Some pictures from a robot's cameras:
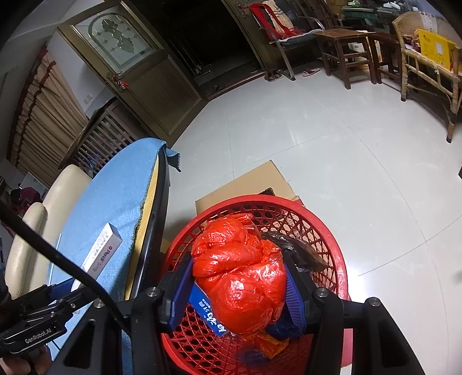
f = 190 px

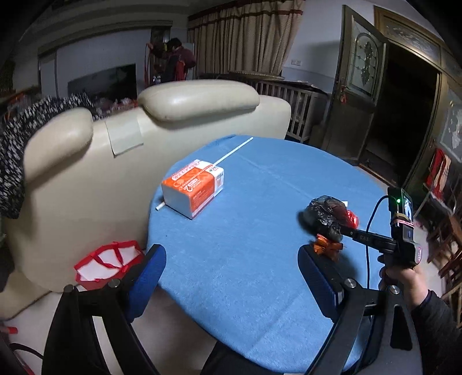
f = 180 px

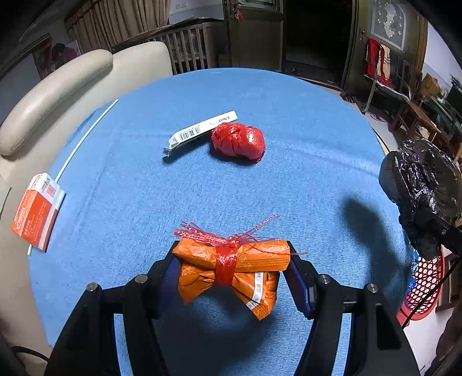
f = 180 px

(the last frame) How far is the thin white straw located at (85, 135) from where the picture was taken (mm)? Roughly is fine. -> 361 millimeters.
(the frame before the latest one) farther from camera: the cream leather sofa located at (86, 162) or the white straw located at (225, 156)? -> The white straw.
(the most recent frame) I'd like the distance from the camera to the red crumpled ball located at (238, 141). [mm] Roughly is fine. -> 221 millimeters.
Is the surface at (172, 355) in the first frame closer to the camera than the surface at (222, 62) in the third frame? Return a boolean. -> True
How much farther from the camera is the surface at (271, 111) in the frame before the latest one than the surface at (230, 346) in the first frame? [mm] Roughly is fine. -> 667 millimeters.
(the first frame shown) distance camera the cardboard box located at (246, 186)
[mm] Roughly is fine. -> 439 millimeters.
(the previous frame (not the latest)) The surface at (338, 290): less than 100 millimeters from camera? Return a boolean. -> True
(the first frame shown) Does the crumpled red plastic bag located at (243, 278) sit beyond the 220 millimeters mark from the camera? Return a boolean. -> False
